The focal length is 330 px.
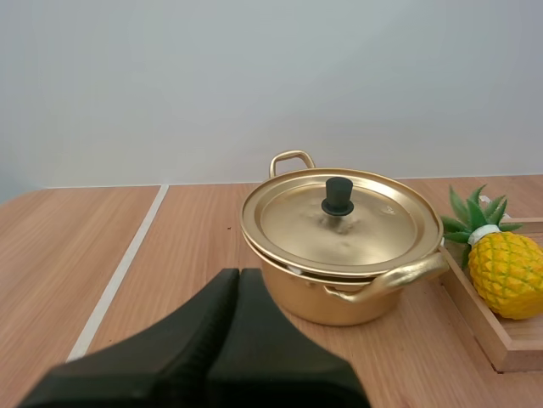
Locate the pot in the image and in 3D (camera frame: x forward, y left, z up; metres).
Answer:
(344, 255), at (0.237, -0.048, -0.038)

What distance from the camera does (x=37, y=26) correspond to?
37.8 cm

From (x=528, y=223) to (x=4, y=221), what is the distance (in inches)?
24.44

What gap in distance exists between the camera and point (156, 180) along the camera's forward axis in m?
0.488

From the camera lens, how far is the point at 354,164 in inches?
19.11

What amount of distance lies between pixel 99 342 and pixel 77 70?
32.8 cm

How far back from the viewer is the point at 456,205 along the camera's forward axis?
12.82 inches

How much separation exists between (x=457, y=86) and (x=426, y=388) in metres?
0.373

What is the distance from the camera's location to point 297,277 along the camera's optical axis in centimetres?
22.8

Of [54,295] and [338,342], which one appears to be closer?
[338,342]

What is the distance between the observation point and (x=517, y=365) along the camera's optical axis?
0.232 metres

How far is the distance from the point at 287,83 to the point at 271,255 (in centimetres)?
26.5

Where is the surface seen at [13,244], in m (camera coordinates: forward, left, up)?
(0.373, 0.302, -0.047)

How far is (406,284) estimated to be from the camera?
196mm

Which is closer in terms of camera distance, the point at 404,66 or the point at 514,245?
the point at 514,245

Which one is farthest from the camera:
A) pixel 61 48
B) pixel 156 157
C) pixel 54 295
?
pixel 156 157

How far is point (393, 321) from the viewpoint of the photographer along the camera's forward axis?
27.5 cm

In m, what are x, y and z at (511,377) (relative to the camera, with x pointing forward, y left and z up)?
(0.232, -0.166, -0.124)
